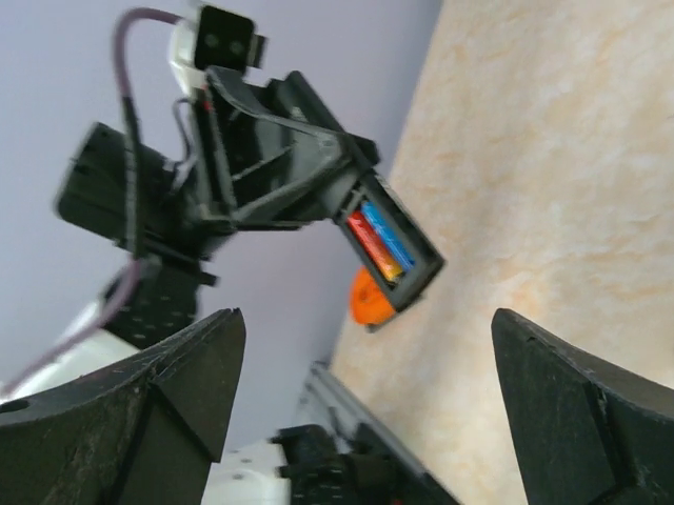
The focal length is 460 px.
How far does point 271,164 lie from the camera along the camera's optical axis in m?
0.258

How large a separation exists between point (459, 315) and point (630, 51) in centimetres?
31.8

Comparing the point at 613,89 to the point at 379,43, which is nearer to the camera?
the point at 613,89

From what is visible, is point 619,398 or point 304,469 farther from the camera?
point 304,469

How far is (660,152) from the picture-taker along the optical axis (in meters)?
0.351

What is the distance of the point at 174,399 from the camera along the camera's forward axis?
3.93 inches

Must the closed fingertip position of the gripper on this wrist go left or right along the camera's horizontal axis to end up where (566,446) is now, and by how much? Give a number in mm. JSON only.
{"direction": "right", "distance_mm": 37}

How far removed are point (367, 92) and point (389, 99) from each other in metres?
0.044

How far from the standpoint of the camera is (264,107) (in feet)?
0.894

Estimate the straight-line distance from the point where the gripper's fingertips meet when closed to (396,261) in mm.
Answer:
68

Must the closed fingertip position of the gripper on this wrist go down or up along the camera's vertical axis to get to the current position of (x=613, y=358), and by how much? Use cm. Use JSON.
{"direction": "down", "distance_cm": 6.3}

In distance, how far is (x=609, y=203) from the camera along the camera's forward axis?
38.3cm

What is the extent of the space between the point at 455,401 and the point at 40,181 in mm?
607

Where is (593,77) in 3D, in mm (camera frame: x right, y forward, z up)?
(258, 435, 177)

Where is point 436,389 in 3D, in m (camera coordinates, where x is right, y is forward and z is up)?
(0.117, 0.523, -0.161)

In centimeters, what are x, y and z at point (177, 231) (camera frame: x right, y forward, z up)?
(-12.1, 35.9, 1.6)

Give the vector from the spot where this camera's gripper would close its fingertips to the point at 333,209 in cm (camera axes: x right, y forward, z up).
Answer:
(-1.1, 9.2, 4.4)

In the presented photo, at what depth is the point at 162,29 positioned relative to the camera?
0.667 m

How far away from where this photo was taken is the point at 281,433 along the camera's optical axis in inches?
19.95

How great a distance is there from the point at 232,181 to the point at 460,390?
1.154 feet

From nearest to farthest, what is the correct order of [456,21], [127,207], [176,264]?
[127,207], [176,264], [456,21]

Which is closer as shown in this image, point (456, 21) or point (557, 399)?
point (557, 399)

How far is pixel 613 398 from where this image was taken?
0.073m

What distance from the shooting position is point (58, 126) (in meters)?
0.642

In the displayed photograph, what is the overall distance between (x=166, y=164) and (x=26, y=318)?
0.465 meters

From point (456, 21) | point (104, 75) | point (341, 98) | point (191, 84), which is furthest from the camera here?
point (341, 98)

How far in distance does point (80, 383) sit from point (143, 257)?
27.7 cm
